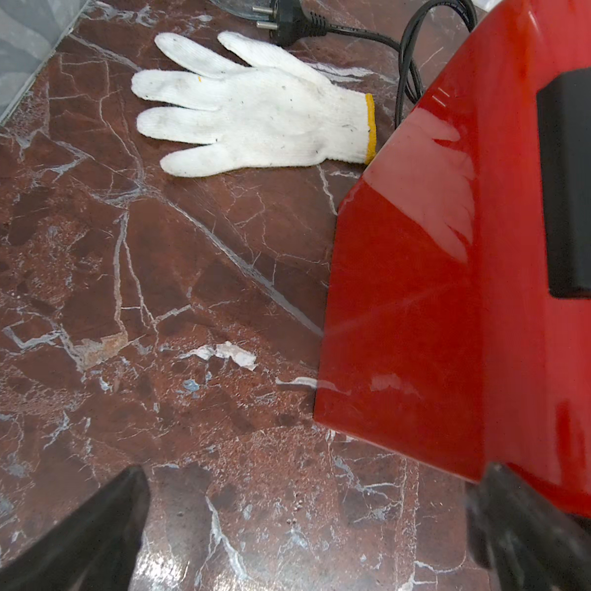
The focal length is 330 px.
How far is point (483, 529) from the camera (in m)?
0.10
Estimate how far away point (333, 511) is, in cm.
24.1
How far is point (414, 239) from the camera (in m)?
0.17
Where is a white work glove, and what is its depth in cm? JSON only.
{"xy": [268, 114], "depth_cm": 29.4}
